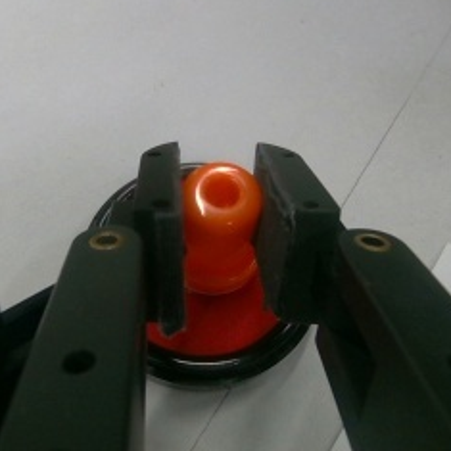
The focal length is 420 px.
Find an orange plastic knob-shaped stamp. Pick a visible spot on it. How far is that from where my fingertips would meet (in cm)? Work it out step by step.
Where the fingertips would meet: pixel (206, 202), depth ≈ 10.8 cm
Orange plastic knob-shaped stamp: pixel (219, 187), depth ≈ 9.6 cm
Ahead = object depth - fingertip depth = 9.6 - 10.8 = -1.2 cm
Right of the fingertips ≈ 0.3 cm
Down from the fingertips ≈ -0.3 cm
Straight-line distance = √(ahead² + right² + down²) = √((-1.2)² + 0.3² + (-0.3)²) = 1.3 cm
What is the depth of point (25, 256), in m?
0.130
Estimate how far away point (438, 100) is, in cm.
17.2
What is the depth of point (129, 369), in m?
0.048
